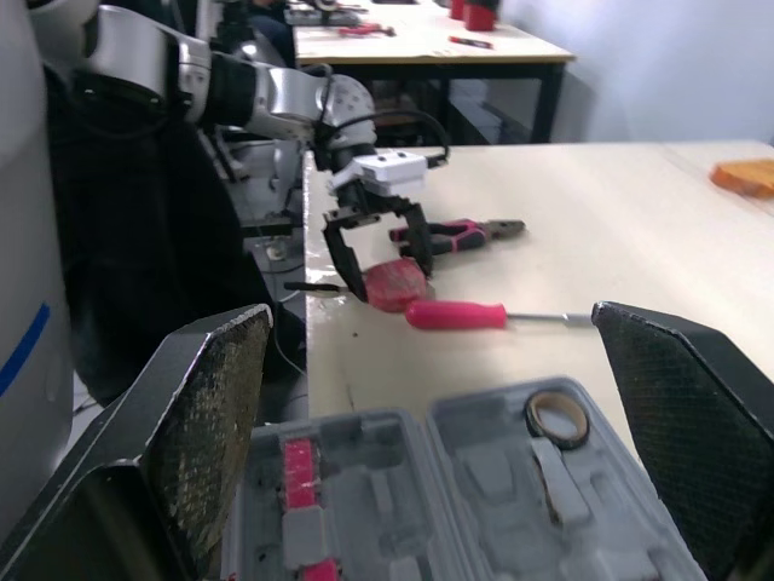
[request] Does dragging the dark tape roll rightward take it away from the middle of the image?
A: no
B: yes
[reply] B
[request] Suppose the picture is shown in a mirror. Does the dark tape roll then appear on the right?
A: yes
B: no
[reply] B
